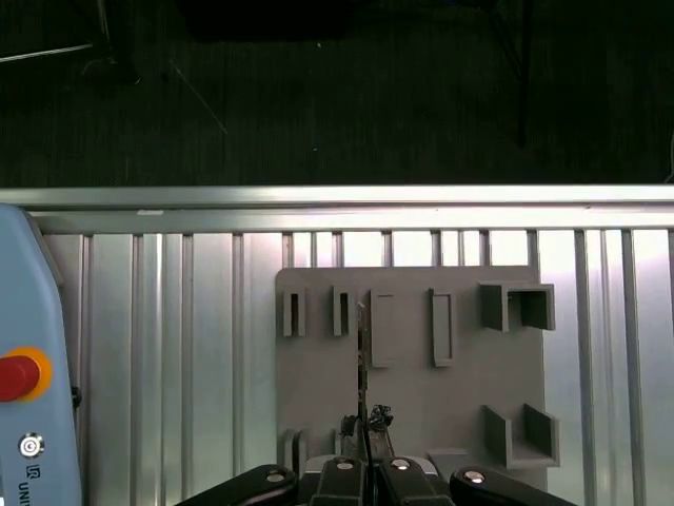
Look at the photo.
| additional distance the spot at (618, 66) beyond the spot at (586, 466) | 0.842 m |
| the spot at (262, 314) z-depth | 0.325 m |
| the spot at (642, 167) depth value | 1.151 m |
| real distance the spot at (642, 167) to the spot at (105, 75) | 1.508 m |
| the spot at (174, 113) camera depth | 1.125 m |
| camera depth of the spot at (357, 179) | 1.122 m |
| the spot at (105, 75) z-depth | 1.128 m |
